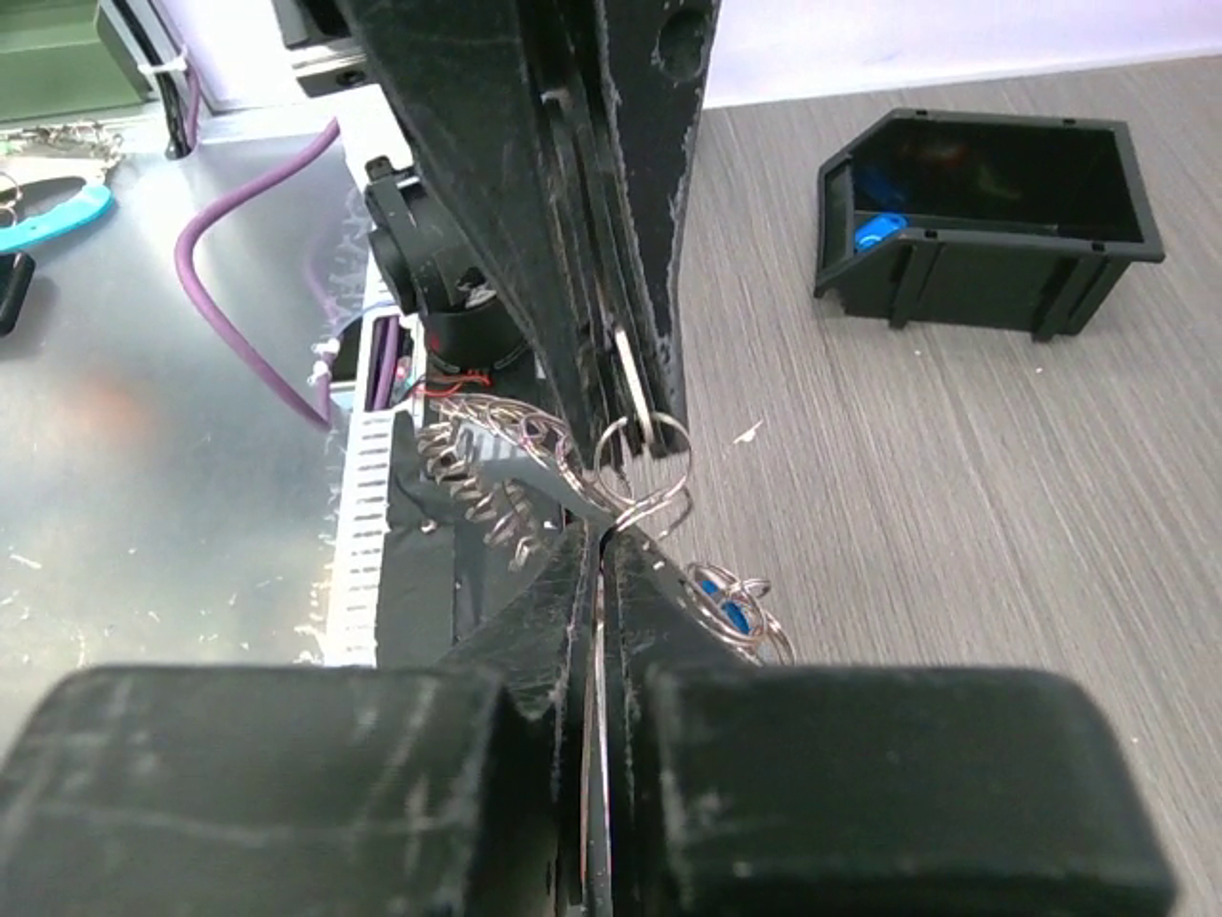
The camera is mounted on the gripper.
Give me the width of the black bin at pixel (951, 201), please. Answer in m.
0.132 m
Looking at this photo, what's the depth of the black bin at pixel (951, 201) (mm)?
512 mm
